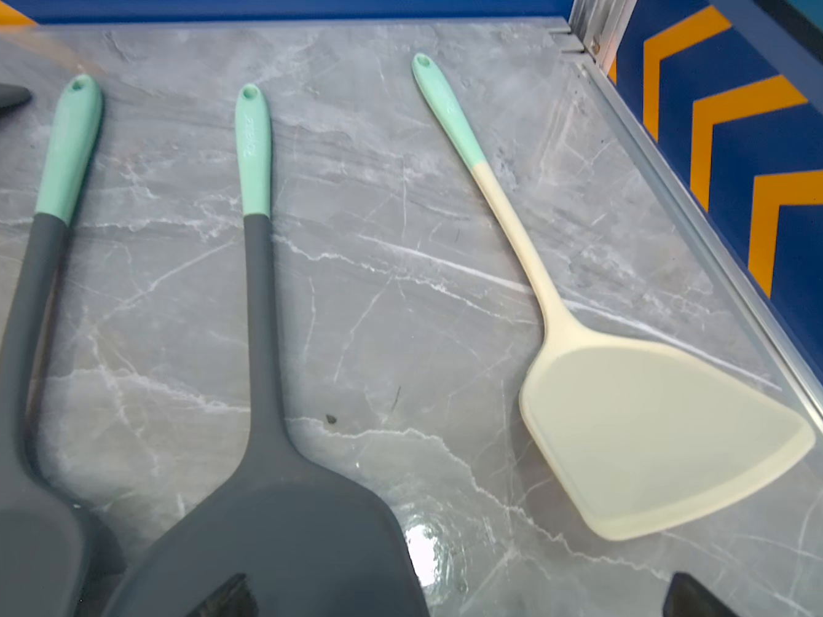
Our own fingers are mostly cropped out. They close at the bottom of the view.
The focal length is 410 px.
Question: The gripper must shift which way to line up with the dark grey spatula located at (299, 530), left or right?
Answer: The dark grey spatula located at (299, 530) lies to the gripper's left.

Question: How far should the hand move laterally to line up with the green handle located at (450, 113)?
Answer: Measured left/right from the fingertips, the green handle located at (450, 113) sits 9 millimeters left.

Question: If the hand keeps moving straight where it points, how far until the fingertips are level with the green handle located at (450, 113)?
Answer: Only counting the approach direction, the green handle located at (450, 113) is forward of the fingertip plane by 245 millimeters.

Question: In the gripper's own coordinates, how far up or down is the green handle located at (450, 113) from its approach axis?
Answer: In the wrist camera image, the vertical offset of the green handle located at (450, 113) from the gripper's pointing line is 102 millimeters up.

Question: Moving forward 21 millimeters along where it's aimed, does the hand stay short of the dark grey spatula located at (299, 530)? Answer yes or no.
Answer: yes

